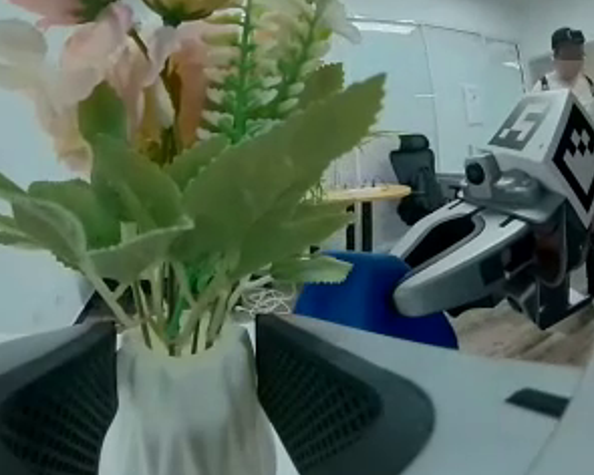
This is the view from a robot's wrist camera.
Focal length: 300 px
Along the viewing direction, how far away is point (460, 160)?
348.5 centimeters.

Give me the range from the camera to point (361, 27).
275.4 centimeters.

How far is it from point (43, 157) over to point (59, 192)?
174.9 centimeters.

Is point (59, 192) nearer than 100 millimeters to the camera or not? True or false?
True.

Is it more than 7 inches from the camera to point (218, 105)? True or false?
False.

